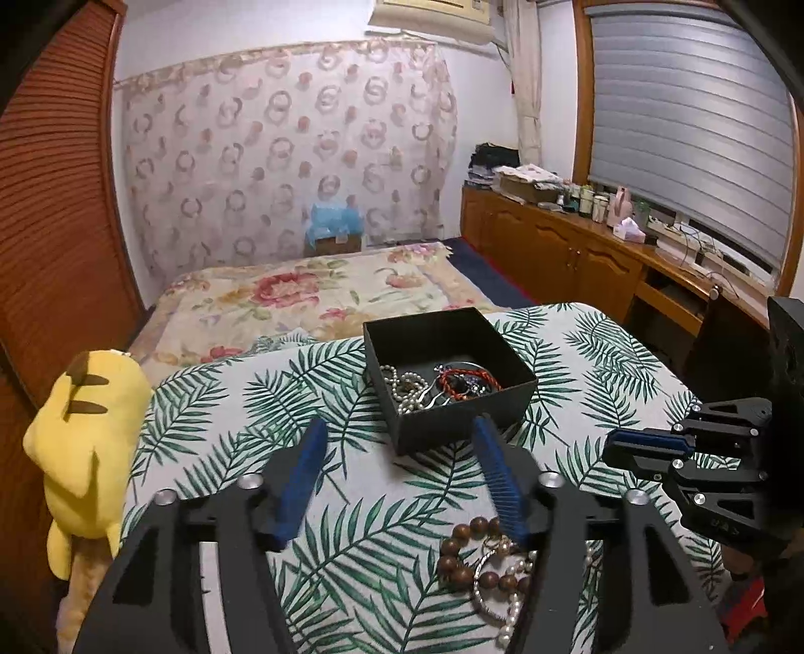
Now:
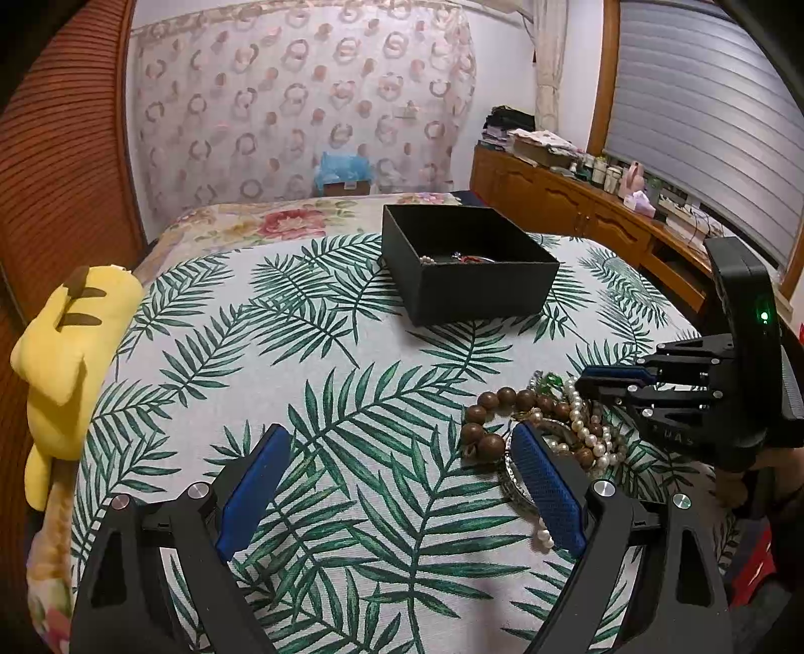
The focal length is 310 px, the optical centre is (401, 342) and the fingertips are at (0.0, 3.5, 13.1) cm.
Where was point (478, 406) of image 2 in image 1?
[453, 538]
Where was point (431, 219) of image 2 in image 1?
[410, 332]
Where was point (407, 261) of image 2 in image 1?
[386, 399]
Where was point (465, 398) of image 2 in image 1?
[444, 527]
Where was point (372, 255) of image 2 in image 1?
[357, 368]
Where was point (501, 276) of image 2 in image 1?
[478, 406]
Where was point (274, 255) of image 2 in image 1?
[264, 371]
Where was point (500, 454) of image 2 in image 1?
[469, 581]
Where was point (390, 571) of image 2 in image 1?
out of view
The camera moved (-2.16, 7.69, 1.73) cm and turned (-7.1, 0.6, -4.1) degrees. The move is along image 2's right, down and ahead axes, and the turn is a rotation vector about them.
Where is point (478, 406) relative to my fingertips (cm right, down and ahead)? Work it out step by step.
Same point in image 1: (453, 538)
Lens distortion: too large to triangulate
Estimated depth: about 18.0 cm
Right of the camera: about 4.6 cm
Down from the camera: about 3.8 cm
Offset = (right, down, depth) - fingertips = (4.6, 3.8, 18.0) - (0.0, 3.5, 13.1) = (4.6, 0.3, 4.9) cm
Is that point where the fingertips would close? no
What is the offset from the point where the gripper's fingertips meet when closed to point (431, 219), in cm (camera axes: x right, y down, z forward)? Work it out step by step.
Same point in image 1: (410, 332)
Lens distortion: too large to triangulate
Estimated depth: about 30.9 cm
Right of the camera: about 3.2 cm
Down from the camera: about -13.1 cm
Offset = (right, down, depth) - fingertips = (3.2, -13.1, 30.9) - (0.0, 3.5, 13.1) = (3.2, -16.6, 17.8) cm
Is that point where the fingertips would close? no
